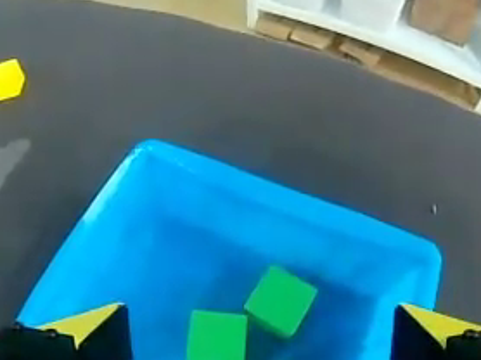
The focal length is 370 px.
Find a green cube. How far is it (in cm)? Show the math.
Location: (281, 302)
Endpoints: (257, 289), (304, 315)
Size in pixels = √((304 - 257)² + (315 - 289)²) = 54 px
True size ≈ 2.8 cm
Depth = focal length × true size / size in pixels = 370 × 2.8 / 54 = 19.2 cm
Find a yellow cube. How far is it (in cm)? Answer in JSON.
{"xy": [7, 77], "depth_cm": 29.8}
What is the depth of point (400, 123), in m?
0.308
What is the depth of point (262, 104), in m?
0.312
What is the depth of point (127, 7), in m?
0.403
